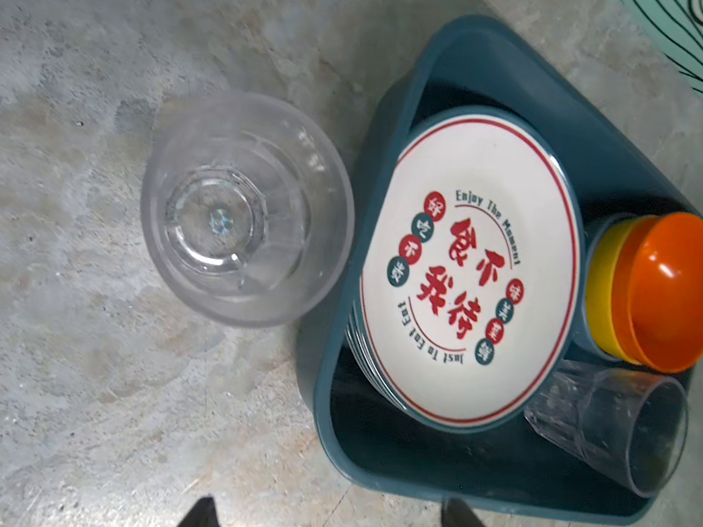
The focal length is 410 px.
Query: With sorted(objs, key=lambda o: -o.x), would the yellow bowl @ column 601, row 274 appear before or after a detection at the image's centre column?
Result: before
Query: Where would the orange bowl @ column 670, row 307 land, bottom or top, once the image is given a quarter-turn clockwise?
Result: bottom
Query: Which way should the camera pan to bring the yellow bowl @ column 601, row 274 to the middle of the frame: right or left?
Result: right
